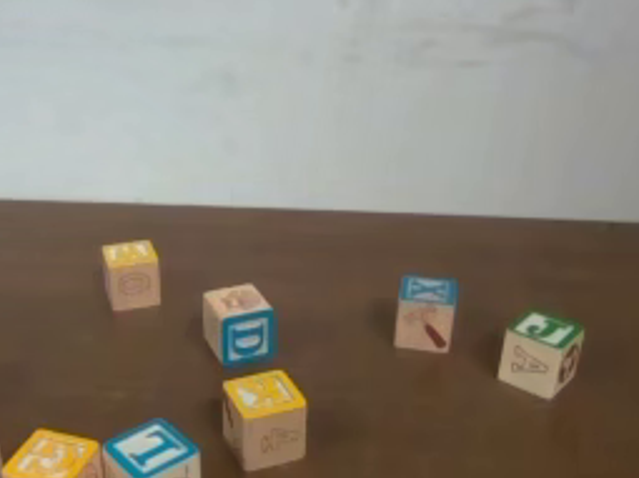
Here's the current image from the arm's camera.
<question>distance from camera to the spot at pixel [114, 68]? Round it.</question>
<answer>0.60 m.</answer>
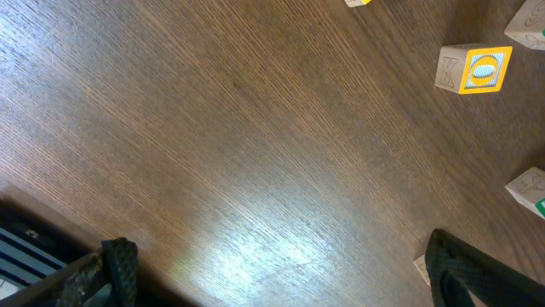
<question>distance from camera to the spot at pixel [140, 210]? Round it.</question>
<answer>0.26 m.</answer>
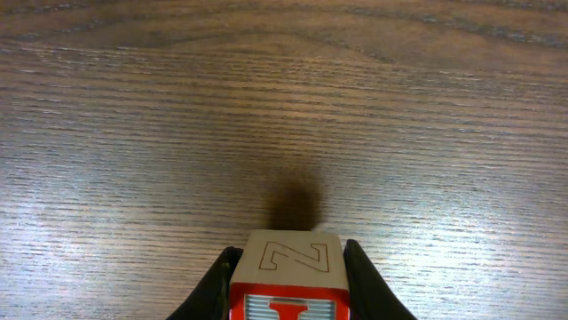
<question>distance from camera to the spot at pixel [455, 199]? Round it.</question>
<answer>0.11 m.</answer>
